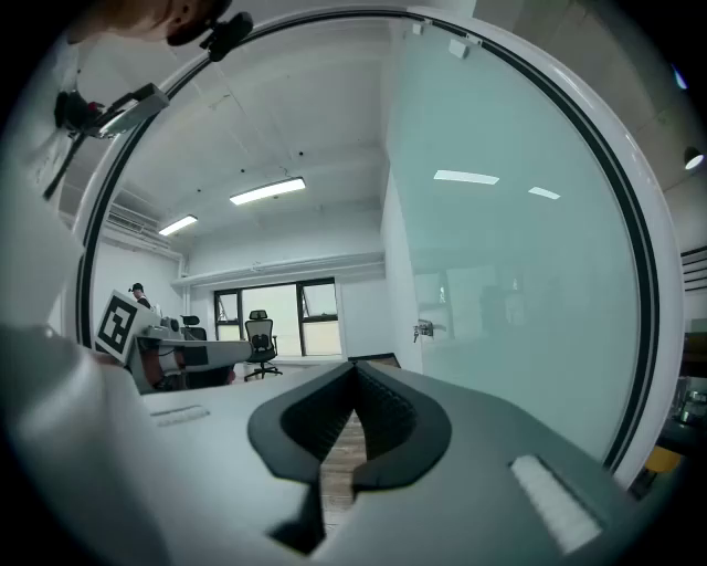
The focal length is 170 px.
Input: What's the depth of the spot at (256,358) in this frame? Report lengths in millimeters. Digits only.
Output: 2258
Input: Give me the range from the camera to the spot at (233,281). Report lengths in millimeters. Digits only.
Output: 3466
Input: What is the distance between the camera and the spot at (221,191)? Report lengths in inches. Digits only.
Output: 92.3
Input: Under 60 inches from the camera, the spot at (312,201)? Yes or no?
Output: no
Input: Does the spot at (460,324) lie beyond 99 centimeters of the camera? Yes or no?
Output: no
